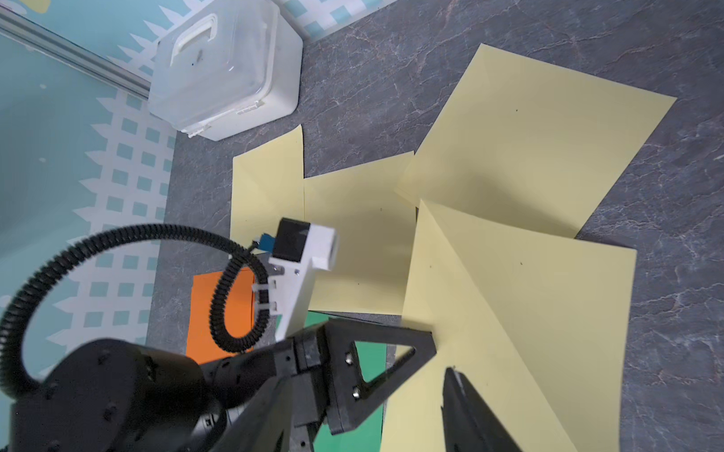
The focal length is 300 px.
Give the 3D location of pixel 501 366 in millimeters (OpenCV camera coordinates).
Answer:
(96, 91, 205)

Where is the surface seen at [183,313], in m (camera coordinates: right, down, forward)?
(-0.370, 0.169, 0.614)

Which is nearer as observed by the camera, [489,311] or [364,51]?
[489,311]

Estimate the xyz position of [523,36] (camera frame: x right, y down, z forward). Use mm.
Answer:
(181, -197, 339)

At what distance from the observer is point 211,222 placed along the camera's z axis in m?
0.613

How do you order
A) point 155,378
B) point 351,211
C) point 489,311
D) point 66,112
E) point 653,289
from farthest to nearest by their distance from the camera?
point 66,112 → point 351,211 → point 653,289 → point 489,311 → point 155,378

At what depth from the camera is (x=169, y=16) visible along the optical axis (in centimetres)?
55.4

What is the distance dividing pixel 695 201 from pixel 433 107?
259 millimetres

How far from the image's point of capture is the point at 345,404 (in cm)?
19.7

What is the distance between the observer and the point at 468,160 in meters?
0.347

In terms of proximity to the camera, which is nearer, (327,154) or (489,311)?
(489,311)

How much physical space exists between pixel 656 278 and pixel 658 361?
0.202 ft

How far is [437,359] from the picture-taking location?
21.9 centimetres

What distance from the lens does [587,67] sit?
0.300 meters

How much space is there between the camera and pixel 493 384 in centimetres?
20.3

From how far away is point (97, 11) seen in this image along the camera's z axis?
1.812 feet

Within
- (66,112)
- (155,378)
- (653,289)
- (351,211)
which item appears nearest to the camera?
(155,378)

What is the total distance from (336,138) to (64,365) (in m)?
0.382

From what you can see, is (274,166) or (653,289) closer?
(653,289)

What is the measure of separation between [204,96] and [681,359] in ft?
2.092

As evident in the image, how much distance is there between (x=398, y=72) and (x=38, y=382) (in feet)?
1.463

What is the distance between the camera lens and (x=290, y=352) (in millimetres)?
193

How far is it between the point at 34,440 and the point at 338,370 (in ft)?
0.521
